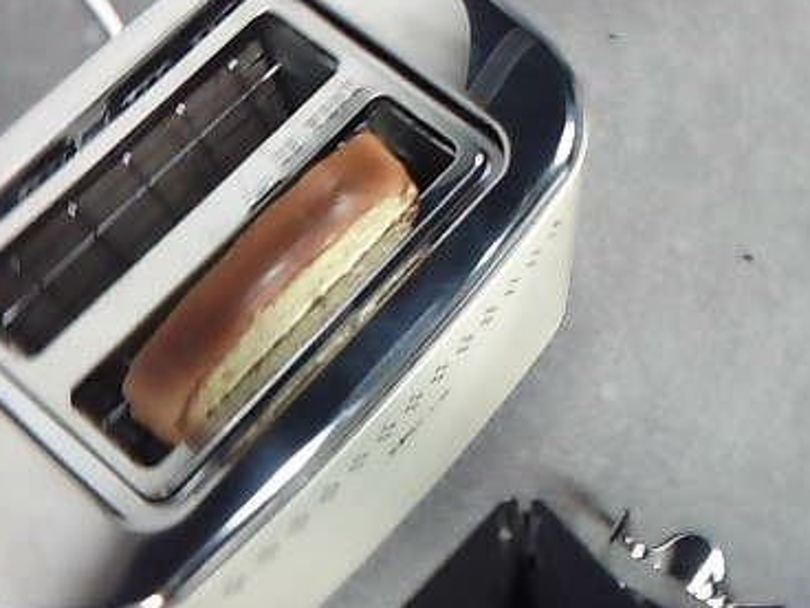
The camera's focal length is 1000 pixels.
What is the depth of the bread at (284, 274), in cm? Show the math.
Physical span ≈ 10.4 cm
Edge pixels: (139, 420), (398, 162)
Span in the image = sqrt((398 - 139)^2 + (420 - 162)^2) = 366 px
Distance = focal length * physical span / span in the image = 1000 * 10.4 / 366 = 28.4 cm
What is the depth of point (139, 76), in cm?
34.3
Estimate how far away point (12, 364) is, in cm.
30.3
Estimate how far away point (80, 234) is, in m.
0.348
